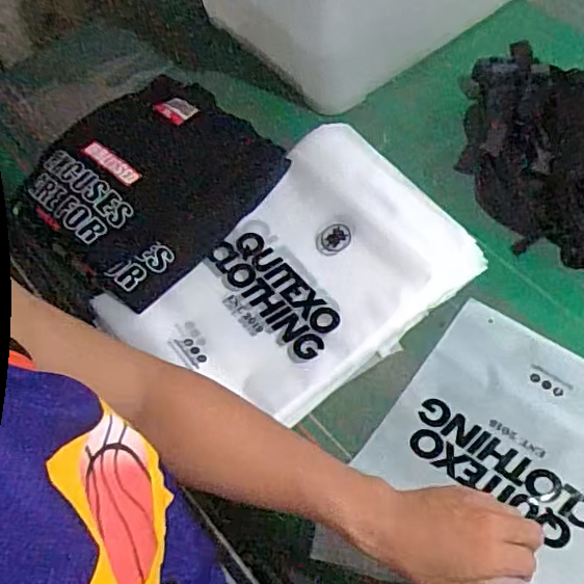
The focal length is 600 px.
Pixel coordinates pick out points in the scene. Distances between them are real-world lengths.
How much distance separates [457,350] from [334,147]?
0.295m

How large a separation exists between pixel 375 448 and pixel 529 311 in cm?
25.0

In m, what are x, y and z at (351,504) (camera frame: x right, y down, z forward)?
(0.046, 0.164, 0.462)

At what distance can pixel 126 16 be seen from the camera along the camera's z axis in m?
1.425

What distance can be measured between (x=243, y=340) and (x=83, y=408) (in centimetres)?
35.7

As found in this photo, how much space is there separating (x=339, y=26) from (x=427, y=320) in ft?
1.321

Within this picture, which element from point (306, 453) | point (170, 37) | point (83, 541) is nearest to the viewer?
point (83, 541)

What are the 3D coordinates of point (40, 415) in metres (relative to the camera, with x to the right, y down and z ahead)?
(-0.122, 0.060, 0.290)

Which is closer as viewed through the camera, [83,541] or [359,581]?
[83,541]

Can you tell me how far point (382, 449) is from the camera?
62.2cm

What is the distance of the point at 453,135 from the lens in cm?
81.7

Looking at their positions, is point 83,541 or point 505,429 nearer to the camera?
point 83,541

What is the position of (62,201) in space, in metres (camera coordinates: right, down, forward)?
(-0.286, -0.114, 0.746)

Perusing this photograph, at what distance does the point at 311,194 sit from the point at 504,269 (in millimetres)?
254

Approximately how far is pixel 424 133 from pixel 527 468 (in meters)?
0.459

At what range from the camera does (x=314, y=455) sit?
0.478m

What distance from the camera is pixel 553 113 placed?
797 mm

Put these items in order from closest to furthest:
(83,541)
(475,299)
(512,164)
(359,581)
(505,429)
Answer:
(83,541) < (359,581) < (505,429) < (475,299) < (512,164)

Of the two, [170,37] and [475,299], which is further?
[170,37]

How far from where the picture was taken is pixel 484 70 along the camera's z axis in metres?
0.859

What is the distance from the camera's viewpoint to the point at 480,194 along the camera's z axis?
77.8cm

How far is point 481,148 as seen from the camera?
0.800 meters

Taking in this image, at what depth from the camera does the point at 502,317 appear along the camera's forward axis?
2.285 feet
